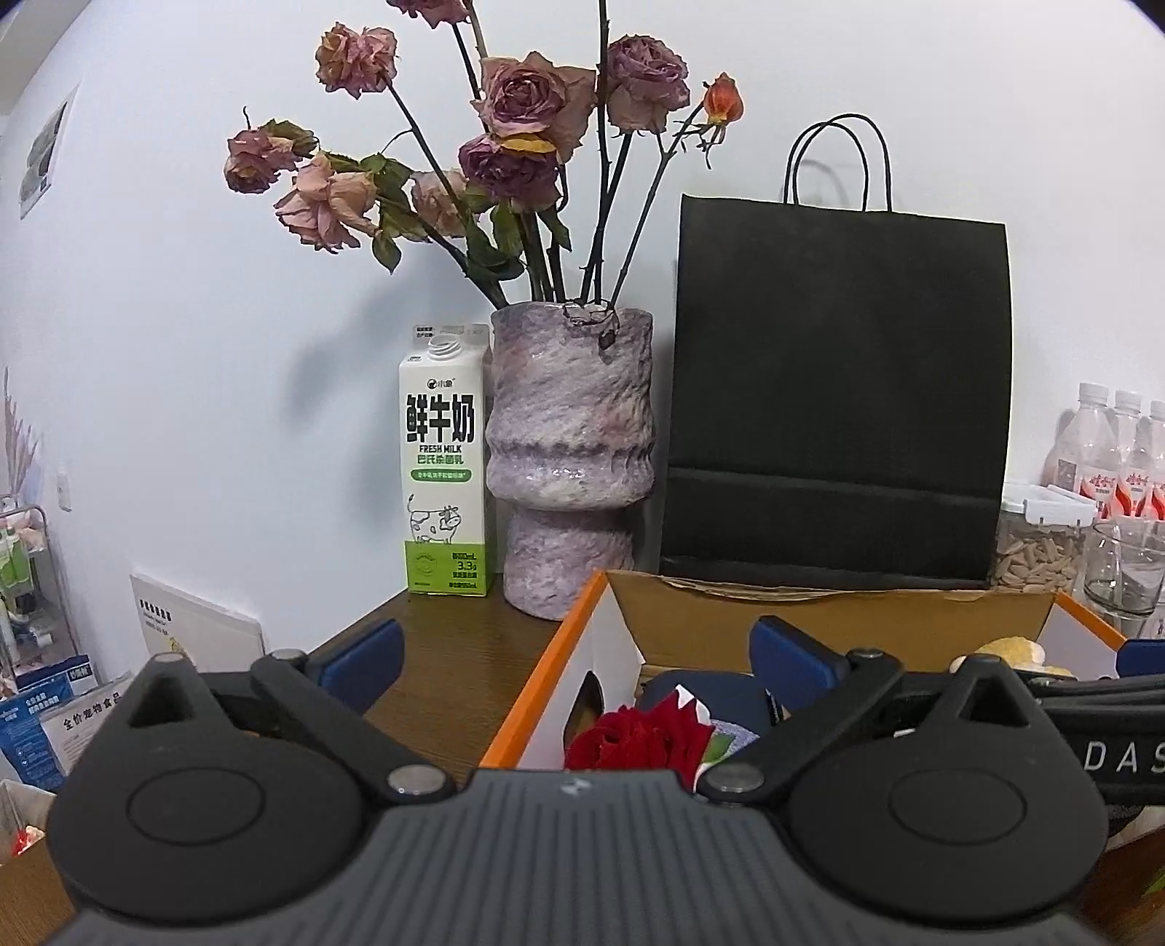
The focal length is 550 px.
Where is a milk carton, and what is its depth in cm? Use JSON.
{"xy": [443, 372], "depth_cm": 42.3}
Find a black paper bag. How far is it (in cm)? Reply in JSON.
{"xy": [843, 382], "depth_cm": 33.5}
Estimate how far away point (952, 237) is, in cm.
28.3
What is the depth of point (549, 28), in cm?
42.1
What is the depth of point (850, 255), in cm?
31.9
